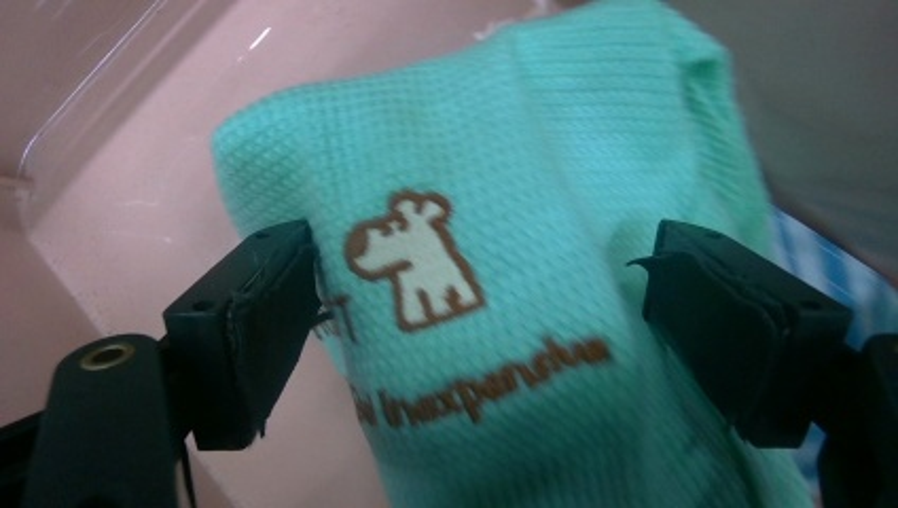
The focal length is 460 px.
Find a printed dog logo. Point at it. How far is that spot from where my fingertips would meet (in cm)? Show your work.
Where the fingertips would meet: at (488, 284), depth: about 11.4 cm
Printed dog logo: at (401, 244), depth: about 8.5 cm
Ahead = object depth - fingertip depth = 8.5 - 11.4 = -2.9 cm
Right of the fingertips: about -1.8 cm
Down from the fingertips: about -0.9 cm
Distance = sqrt(ahead^2 + right^2 + down^2) = sqrt((-2.9)^2 + (-1.8)^2 + (-0.9)^2) = 3.5 cm
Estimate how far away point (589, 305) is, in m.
0.081
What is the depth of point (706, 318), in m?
0.079
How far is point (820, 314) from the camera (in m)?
0.063
